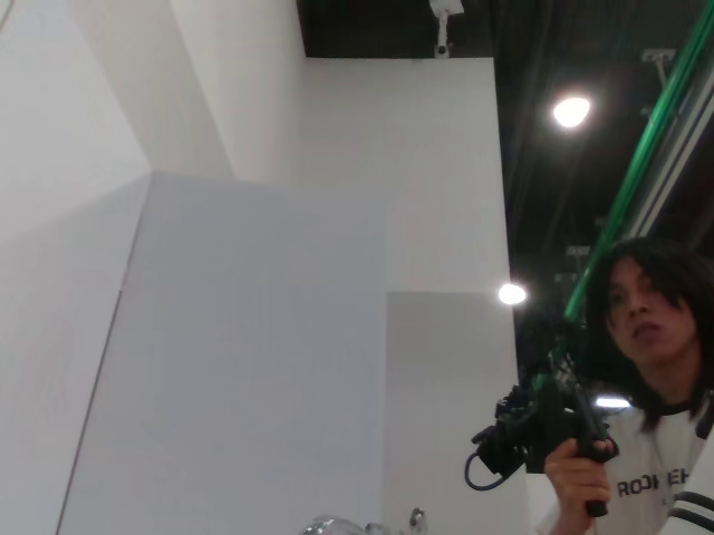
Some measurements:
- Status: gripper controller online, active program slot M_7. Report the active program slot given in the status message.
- M_7
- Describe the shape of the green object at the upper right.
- It is long, thin and straight, like a pole.
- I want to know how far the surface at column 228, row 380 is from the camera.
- 0.94 m
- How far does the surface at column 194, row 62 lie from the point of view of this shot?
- 1.46 m
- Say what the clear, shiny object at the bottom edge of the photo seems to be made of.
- Clear glass or plastic
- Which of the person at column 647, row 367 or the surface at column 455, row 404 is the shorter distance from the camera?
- The person at column 647, row 367
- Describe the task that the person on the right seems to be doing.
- They seem to be holding and operating a black handheld device.
